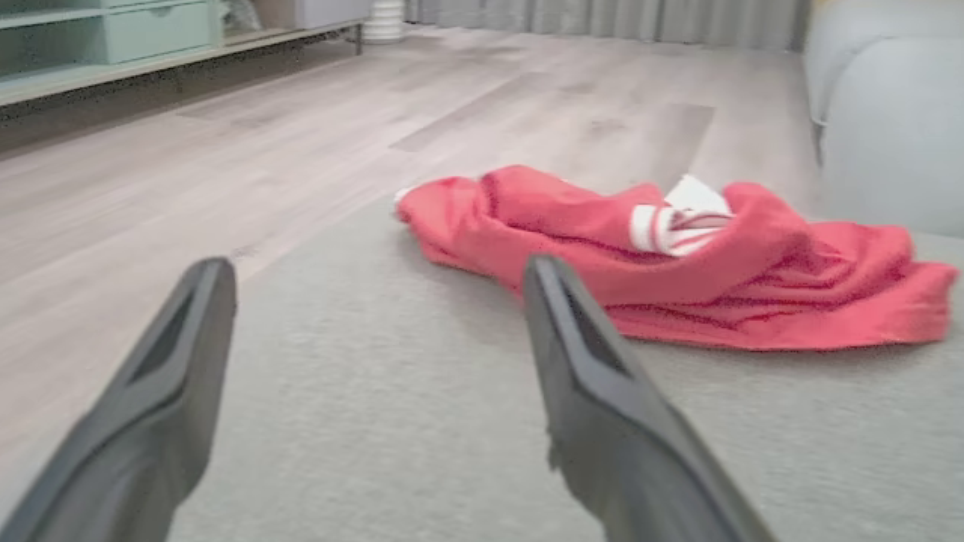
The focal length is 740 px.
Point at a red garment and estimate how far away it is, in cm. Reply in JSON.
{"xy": [793, 283], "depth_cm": 33.8}
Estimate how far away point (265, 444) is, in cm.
29.7
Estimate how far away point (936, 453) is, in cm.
26.5
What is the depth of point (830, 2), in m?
2.373
